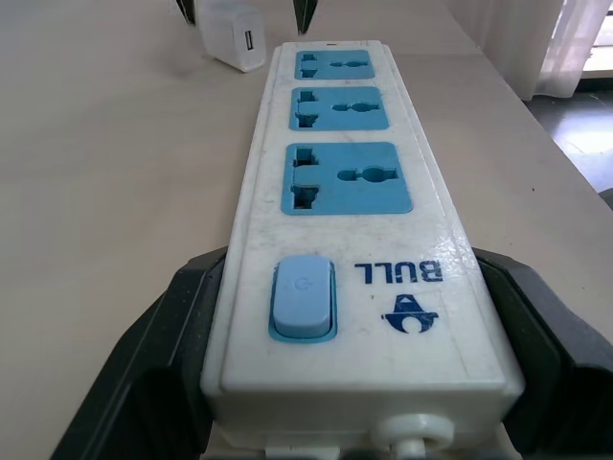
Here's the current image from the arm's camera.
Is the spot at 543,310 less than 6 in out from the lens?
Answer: yes
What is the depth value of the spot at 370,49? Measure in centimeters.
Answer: 17.4 cm
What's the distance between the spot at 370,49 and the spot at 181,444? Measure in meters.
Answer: 0.171 m
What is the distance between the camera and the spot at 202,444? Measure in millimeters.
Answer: 65 mm
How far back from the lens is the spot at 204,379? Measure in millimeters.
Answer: 63 mm
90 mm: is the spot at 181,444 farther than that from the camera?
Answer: no
